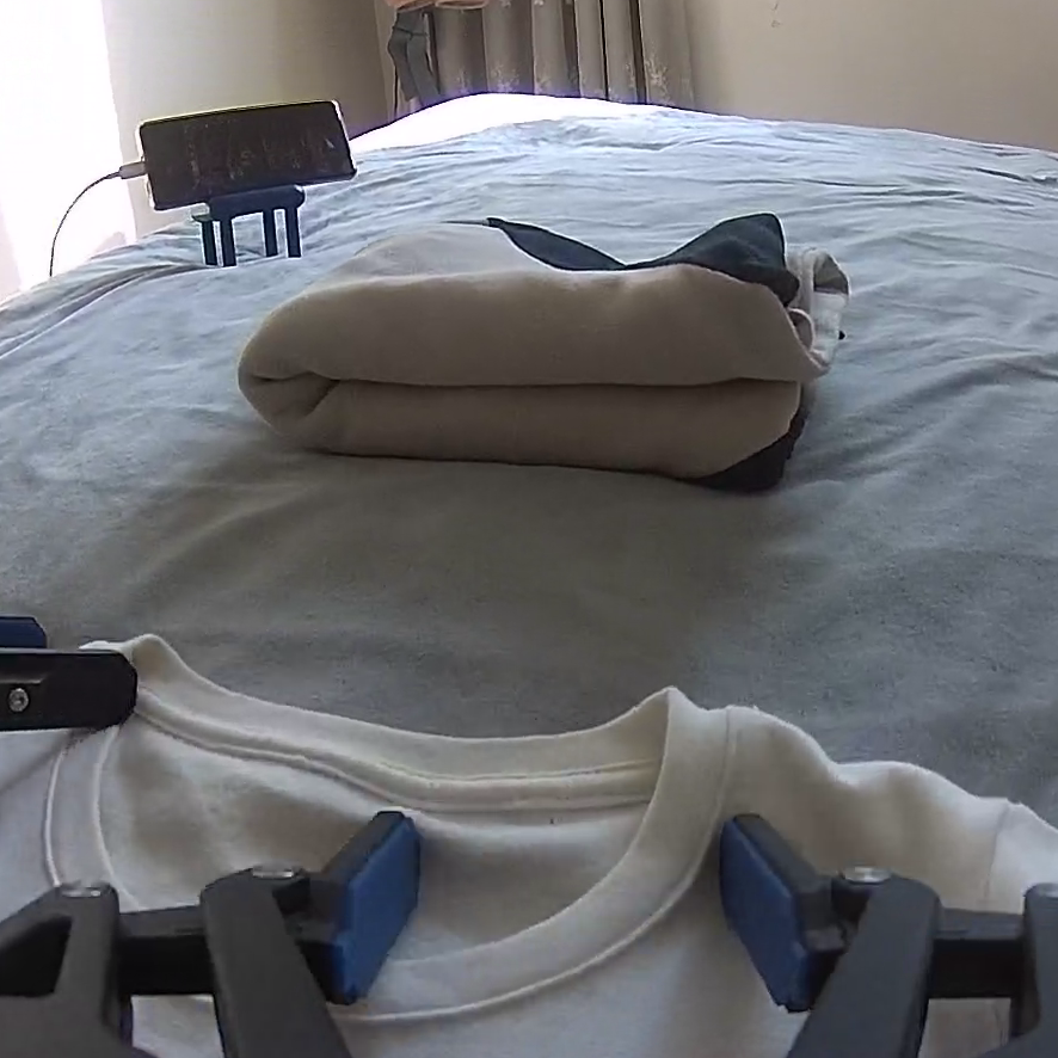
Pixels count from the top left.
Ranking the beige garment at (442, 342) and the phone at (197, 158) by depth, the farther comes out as the phone.
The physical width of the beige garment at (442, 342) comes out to 0.061m.
